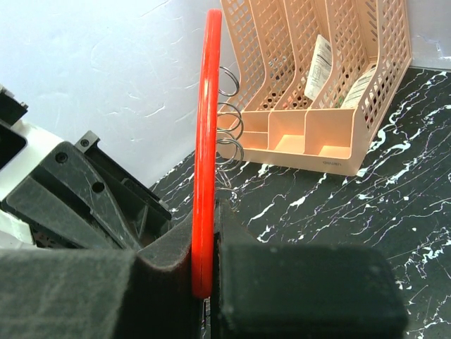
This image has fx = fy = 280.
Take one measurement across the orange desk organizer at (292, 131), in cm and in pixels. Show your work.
Real size ≈ 33.6 cm
Edge pixels: (241, 87), (397, 87)
Size in pixels = 397 − 241 = 156 px
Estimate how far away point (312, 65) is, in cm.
57.1
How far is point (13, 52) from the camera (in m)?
0.556
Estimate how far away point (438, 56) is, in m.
0.513
